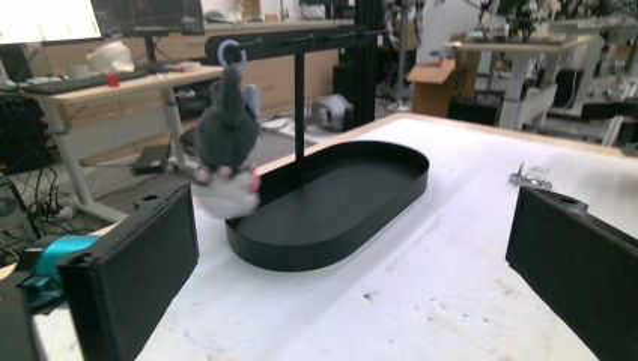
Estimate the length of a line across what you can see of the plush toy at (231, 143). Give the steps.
Physical size ~ 5.8 cm
Edges: (194, 143), (255, 143)
Size in pixels = 255 - 194 = 61 px
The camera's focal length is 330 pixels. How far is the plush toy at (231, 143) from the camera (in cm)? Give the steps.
Depth = focal length * physical size / size in pixels = 330 * 5.8 / 61 = 31.4 cm
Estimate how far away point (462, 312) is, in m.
0.250
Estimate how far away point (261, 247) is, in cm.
28.8
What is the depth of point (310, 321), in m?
0.246
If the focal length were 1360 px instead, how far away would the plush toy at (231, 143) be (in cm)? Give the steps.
Depth = focal length * physical size / size in pixels = 1360 * 5.8 / 61 = 129.3 cm
